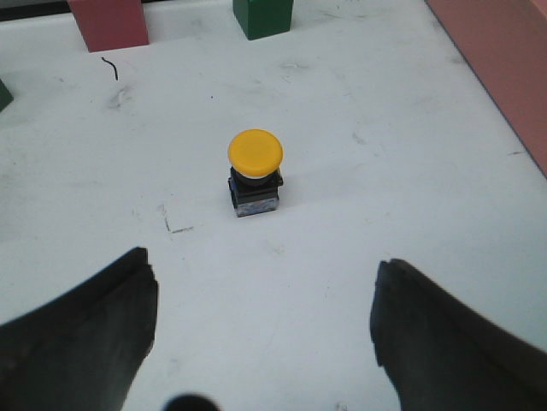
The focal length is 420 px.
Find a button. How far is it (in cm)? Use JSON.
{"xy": [255, 172], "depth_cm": 28.3}
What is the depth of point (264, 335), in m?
0.300
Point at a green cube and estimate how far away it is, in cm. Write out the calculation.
Pixel: (262, 16)
Endpoints: (237, 20), (291, 20)
Apparent size = 291 - 237 = 54 px
Actual size ≈ 5.7 cm
Distance from the camera = focal length · actual size / apparent size = 420 · 5.7 / 54 = 44.3 cm
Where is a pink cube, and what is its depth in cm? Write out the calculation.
Pixel: (108, 21)
Endpoints: (78, 26), (144, 18)
Apparent size = √((144 - 78)² + (26 - 18)²) = 66 px
Actual size ≈ 6.0 cm
Distance from the camera = focal length · actual size / apparent size = 420 · 6.0 / 66 = 38.2 cm
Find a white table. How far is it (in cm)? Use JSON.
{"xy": [360, 222], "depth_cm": 34.9}
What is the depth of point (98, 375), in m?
0.087
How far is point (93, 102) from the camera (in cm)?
39.2
